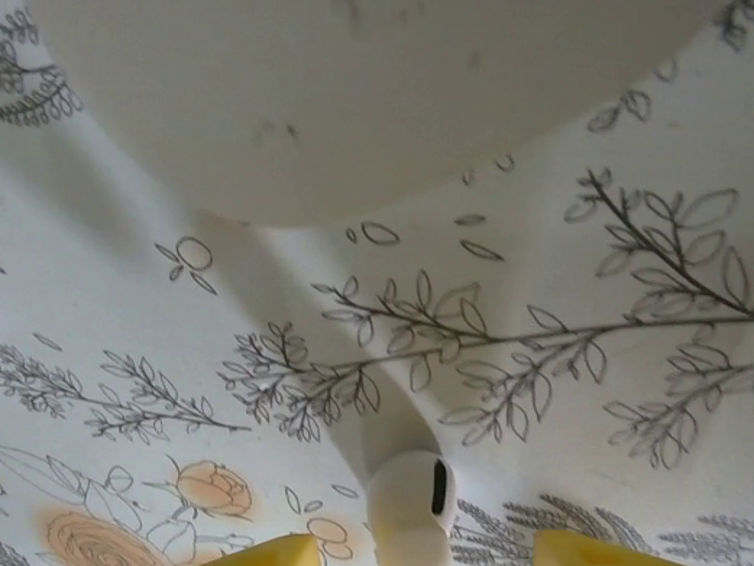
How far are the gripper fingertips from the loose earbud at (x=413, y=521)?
0.007 metres
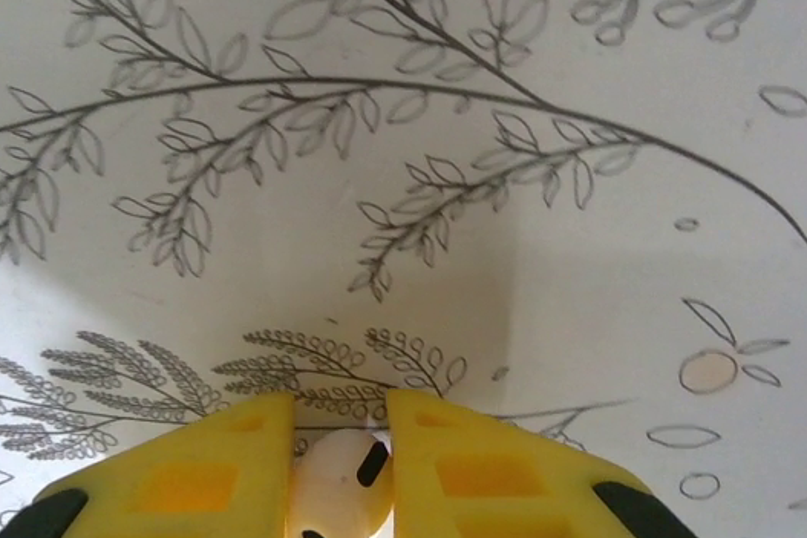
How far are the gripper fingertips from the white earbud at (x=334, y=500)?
0.012 metres
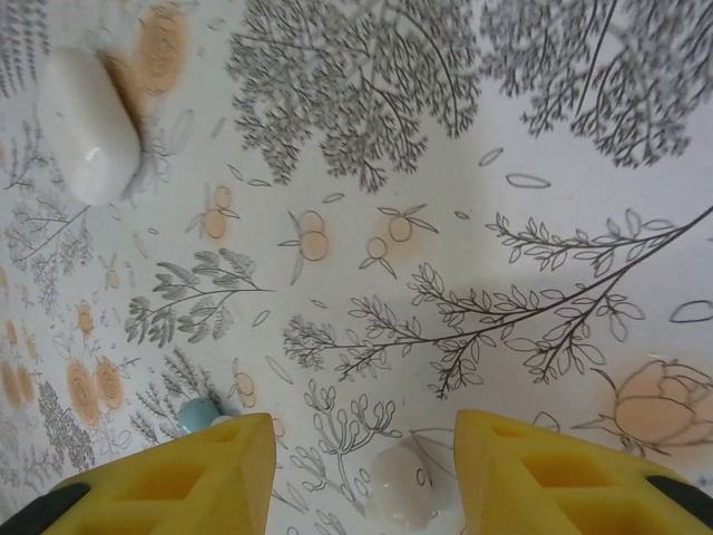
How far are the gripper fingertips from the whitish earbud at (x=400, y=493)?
0.033 metres
